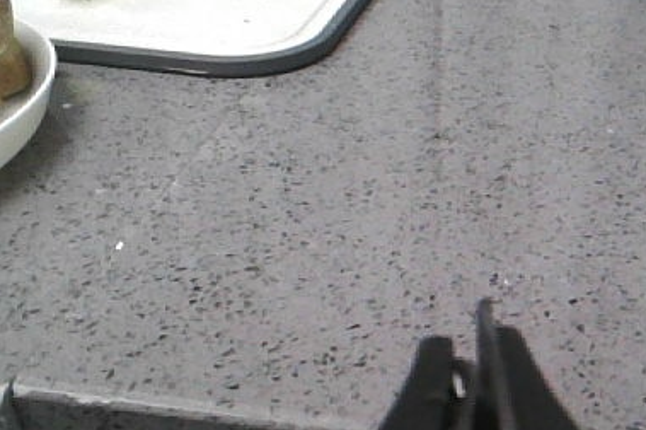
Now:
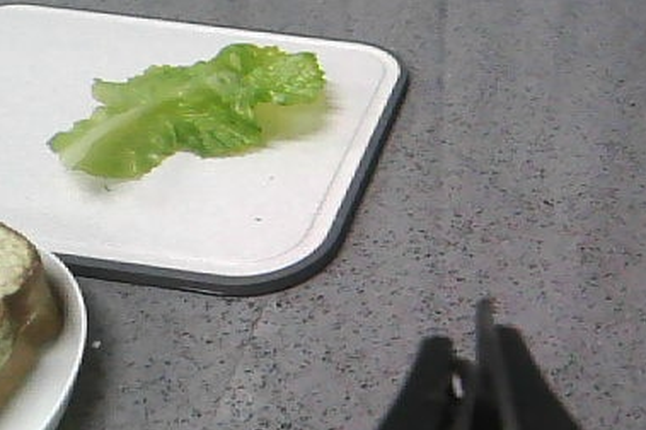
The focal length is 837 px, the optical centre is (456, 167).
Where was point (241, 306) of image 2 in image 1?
[226, 84]
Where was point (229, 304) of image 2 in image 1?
[213, 83]
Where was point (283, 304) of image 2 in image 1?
[273, 85]
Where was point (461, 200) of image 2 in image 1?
[462, 25]
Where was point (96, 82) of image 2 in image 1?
out of view
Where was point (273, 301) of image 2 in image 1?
[261, 82]
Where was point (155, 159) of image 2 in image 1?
out of view
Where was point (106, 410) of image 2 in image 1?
[74, 148]
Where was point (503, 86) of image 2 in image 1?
out of view
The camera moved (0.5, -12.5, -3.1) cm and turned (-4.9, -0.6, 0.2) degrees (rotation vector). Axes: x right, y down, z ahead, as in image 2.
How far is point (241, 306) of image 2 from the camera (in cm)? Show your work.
In image 1: (226, 84)
Lens distortion: small
Corrected for the turn = (226, 84) rotated by (4.9, 0.6, -0.2) degrees = (232, 12)
Disparity in y = 12 - 306 = -294 px
Pixels from centre = 12 - 167 = -155 px
Depth = (focal length × move down - pixels from centre × move ahead) / disparity = (837 × (-12.5) - (-155) × (-3.1)) / (-294) = (-10462.5 - 480.5) / (-294) = -10943 / (-294) = 37.2 cm
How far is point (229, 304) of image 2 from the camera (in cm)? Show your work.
In image 1: (213, 83)
Lens distortion: small
Corrected for the turn = (213, 83) rotated by (4.9, 0.6, -0.2) degrees = (219, 11)
Disparity in y = 11 - 304 = -293 px
Pixels from centre = 11 - 167 = -156 px
Depth = (focal length × move down - pixels from centre × move ahead) / disparity = (837 × (-12.5) - (-156) × (-3.1)) / (-293) = (-10462.5 - 483.6) / (-293) = -10946.1 / (-293) = 37.4 cm
